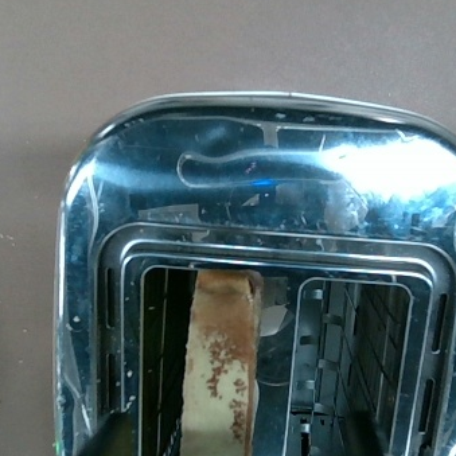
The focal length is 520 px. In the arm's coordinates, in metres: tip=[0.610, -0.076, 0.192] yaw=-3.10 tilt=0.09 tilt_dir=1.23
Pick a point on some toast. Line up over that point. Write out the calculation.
Toast: at (217, 390)
Spot straight below the gripper: (239, 432)
Gap right in the picture ≈ -0.003 m
Gap up in the picture ≈ 0.025 m
Picture right, in the arm's axes = (cos(yaw), sin(yaw)) = (cos(-3.10), sin(-3.10)) = (-0.999, -0.042)
Picture up, in the arm's axes = (-sin(yaw), cos(yaw)) = (0.042, -0.999)
Move = gap right · picture right + gap up · picture up = -0.003 · (-0.999, -0.042) + 0.025 · (0.042, -0.999) = (0.004, -0.025) m
Goal = tip + move = (0.610, -0.076) + (0.004, -0.025) = (0.614, -0.101) m
Distance to move = √(0.004² + (-0.025)²) = 0.025 m
Lined up already (within 0.02 m)? 0.025 ≥ 0.02, so no
